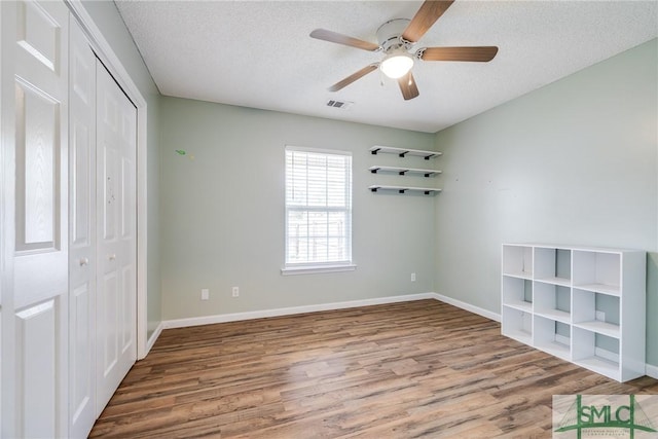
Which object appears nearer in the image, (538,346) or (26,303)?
(26,303)

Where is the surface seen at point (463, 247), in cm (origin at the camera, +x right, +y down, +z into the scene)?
(188, 39, 395)

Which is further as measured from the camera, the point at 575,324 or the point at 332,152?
the point at 332,152

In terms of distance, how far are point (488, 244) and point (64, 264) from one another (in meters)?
3.98

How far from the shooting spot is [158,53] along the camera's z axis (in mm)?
2373

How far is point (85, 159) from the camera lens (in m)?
1.50

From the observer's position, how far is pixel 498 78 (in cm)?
277

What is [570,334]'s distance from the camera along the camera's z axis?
262 centimetres

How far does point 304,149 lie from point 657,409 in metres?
3.76

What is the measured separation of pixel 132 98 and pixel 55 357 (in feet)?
6.40

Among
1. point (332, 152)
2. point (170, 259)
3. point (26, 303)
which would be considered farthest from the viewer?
point (332, 152)

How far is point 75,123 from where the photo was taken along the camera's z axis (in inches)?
54.3

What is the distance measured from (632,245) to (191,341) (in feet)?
13.2

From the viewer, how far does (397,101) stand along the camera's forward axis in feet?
10.8

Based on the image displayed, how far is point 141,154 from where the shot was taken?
2.43m

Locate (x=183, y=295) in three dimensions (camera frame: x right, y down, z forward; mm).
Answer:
(-1674, 875, 3236)

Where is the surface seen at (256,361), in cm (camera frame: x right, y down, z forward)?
(-63, 123, 244)

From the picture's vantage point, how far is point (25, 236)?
3.35ft

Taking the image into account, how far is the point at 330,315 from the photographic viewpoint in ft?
11.9

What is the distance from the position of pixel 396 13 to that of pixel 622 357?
9.91 feet

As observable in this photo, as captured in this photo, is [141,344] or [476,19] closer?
[476,19]

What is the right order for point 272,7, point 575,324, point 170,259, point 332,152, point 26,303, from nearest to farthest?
point 26,303
point 272,7
point 575,324
point 170,259
point 332,152

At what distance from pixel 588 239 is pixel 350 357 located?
244cm
